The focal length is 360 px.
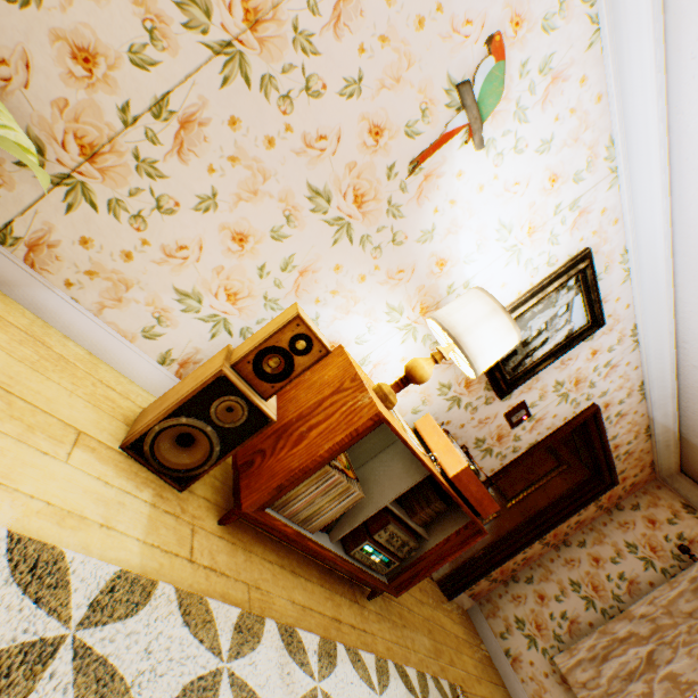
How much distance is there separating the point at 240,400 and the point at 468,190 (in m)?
1.62

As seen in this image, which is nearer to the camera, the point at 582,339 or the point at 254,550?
the point at 254,550

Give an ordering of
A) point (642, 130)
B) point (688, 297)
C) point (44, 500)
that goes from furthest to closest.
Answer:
point (688, 297), point (642, 130), point (44, 500)

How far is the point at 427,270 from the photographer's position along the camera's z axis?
84.8 inches

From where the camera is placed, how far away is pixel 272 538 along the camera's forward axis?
2125mm

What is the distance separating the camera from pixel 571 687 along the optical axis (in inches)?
150

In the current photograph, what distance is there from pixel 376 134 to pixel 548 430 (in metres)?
2.99

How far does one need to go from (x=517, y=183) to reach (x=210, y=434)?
6.89 ft

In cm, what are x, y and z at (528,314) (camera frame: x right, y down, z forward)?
(127, -24, 255)

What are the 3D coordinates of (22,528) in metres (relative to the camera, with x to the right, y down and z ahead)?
(-0.95, 0.52, 1.08)

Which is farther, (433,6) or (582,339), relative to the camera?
(582,339)

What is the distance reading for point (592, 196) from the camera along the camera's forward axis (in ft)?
7.36

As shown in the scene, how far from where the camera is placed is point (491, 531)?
4407 millimetres

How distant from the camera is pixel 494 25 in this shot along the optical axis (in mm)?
1630

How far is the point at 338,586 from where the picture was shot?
7.90 feet

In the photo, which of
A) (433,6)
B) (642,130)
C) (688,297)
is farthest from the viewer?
(688,297)

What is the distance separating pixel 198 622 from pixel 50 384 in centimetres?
108

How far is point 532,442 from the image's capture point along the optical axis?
3391mm

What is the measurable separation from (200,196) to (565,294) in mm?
2403

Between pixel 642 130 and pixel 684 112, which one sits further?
pixel 642 130

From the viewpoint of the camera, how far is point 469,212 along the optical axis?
6.72ft

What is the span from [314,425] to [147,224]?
120cm

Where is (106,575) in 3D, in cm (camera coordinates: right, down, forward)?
(-77, 72, 118)
